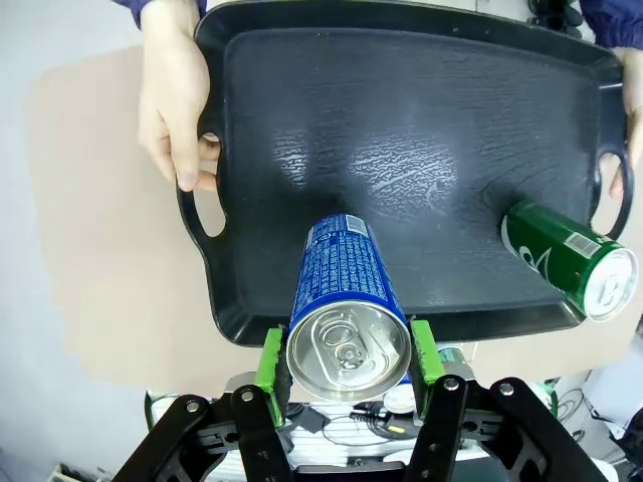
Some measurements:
Comparing the blue Pocari Sweat can at (x=347, y=302) and pixel (x=466, y=297), the smaller distance from the camera belongs to the blue Pocari Sweat can at (x=347, y=302).
Comparing pixel (x=55, y=64) and pixel (x=244, y=156), the smaller distance from the camera belongs to pixel (x=244, y=156).
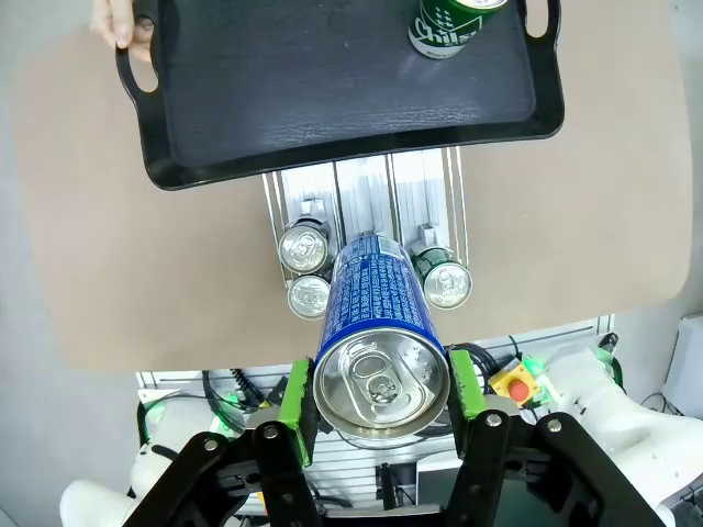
Comparing the blue can at (x=379, y=351) and pixel (x=615, y=208), the smaller distance from the camera belongs to the blue can at (x=379, y=351).
Comparing pixel (x=549, y=325) and pixel (x=356, y=354), the smaller distance from the camera belongs to pixel (x=356, y=354).
